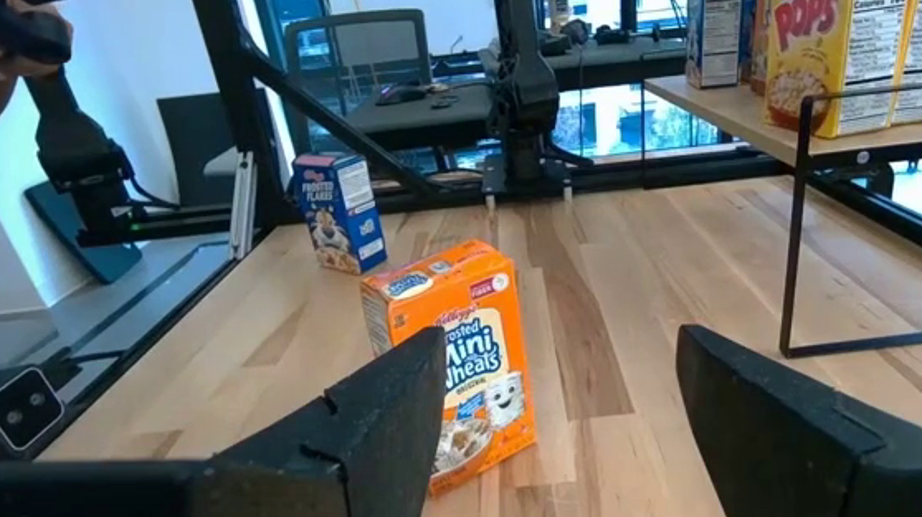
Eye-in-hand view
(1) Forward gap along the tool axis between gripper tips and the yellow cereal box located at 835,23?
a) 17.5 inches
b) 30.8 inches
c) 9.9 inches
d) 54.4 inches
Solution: c)
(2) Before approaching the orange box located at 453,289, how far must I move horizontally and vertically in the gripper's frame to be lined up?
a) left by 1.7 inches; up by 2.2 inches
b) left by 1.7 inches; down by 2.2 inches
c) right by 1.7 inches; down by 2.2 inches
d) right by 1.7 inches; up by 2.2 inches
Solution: b)
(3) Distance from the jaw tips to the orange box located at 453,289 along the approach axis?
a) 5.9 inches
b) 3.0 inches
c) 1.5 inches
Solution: a)
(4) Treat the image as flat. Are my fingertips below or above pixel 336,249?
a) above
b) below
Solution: b)
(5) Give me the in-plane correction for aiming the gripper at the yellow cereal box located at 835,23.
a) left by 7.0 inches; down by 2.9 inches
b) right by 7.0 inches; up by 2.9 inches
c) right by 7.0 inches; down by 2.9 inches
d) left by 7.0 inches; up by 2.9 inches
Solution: b)
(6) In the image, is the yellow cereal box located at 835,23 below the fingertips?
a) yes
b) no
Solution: b)
